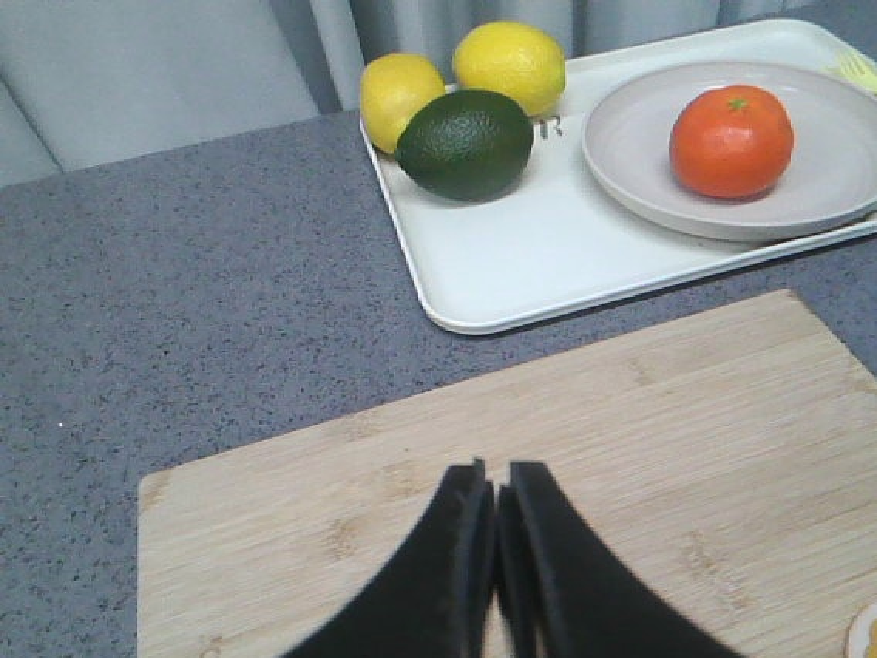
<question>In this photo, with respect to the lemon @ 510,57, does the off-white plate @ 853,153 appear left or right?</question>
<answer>right</answer>
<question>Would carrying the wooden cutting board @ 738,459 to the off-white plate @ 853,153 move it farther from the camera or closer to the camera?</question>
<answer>farther</answer>
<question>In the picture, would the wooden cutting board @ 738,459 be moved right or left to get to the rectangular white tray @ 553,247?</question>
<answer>left</answer>
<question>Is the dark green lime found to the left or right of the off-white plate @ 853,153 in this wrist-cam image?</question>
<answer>left</answer>
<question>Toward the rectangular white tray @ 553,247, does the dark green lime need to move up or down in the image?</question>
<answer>down</answer>
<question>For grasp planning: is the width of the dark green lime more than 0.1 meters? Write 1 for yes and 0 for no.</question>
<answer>0</answer>
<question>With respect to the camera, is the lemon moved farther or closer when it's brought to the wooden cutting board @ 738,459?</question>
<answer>closer</answer>
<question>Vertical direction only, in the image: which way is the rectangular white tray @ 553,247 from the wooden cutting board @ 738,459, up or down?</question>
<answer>up</answer>
